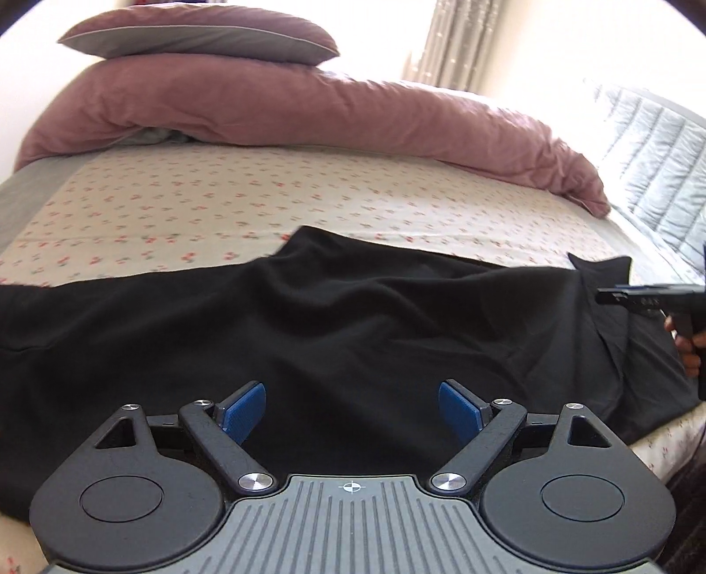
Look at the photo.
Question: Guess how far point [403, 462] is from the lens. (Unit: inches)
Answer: 7.7 in

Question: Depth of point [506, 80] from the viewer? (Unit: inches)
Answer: 73.4 in

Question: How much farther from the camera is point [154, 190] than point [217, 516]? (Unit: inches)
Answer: 13.6 in

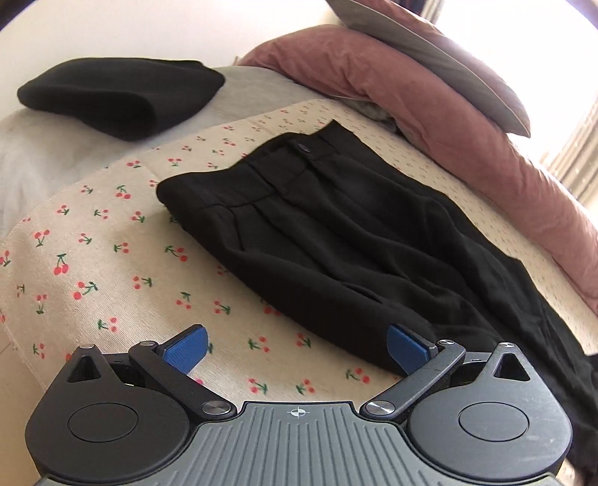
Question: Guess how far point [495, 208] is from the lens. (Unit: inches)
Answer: 20.3 in

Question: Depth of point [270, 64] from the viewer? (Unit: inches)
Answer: 21.2 in

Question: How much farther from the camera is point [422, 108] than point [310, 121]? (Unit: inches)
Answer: 4.5 in

